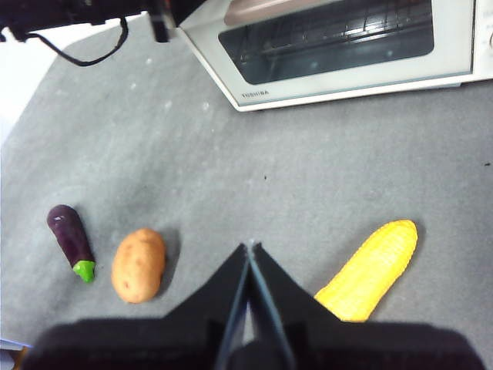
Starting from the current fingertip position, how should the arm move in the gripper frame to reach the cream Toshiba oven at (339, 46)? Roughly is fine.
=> 0.09 meters to the right; 0.07 meters up; 0.29 meters forward.
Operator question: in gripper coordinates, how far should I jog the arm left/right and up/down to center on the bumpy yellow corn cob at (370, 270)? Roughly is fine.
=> 0.10 meters to the right; 0.11 meters down.
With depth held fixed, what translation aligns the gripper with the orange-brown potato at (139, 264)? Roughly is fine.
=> 0.14 meters to the left; 0.17 meters down.
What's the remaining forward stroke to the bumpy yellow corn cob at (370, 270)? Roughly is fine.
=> Approx. 0.14 meters.
